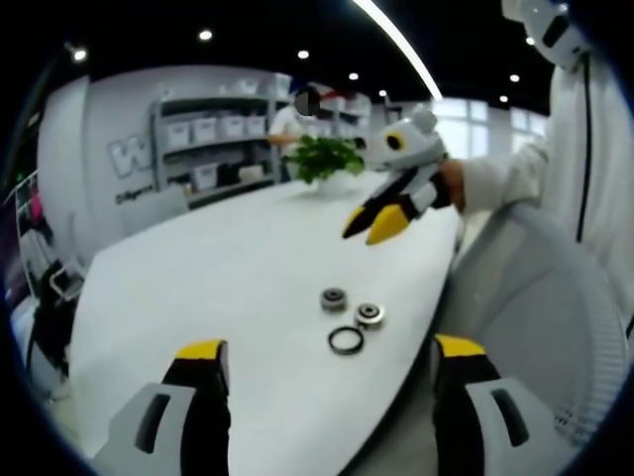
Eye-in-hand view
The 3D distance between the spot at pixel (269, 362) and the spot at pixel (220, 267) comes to 29.2cm.
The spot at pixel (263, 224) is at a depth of 68.3cm.
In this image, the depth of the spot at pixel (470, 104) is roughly 318.3cm.
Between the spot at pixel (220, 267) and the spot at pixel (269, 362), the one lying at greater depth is the spot at pixel (220, 267).
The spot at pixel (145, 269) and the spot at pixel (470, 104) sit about 576.8cm from each other.
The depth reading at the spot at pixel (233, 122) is 187.9cm.
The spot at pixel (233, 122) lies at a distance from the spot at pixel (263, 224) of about 191.2cm.
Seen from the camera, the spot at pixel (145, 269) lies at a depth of 43.4cm.
